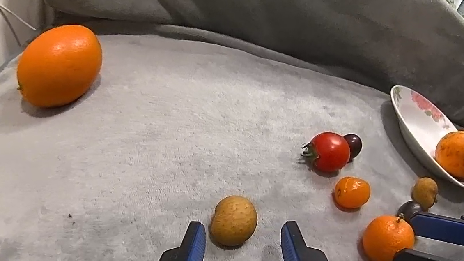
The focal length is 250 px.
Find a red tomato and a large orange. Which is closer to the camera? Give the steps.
Red tomato: pixel (329, 152), depth ≈ 17.8 cm
Large orange: pixel (60, 63), depth ≈ 13.3 cm
Compare the depths: 13.3 < 17.8
Closer: large orange
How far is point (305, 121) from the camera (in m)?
0.23
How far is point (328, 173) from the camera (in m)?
0.19
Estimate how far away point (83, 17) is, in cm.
21.5
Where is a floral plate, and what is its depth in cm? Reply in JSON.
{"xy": [425, 125], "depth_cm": 30.6}
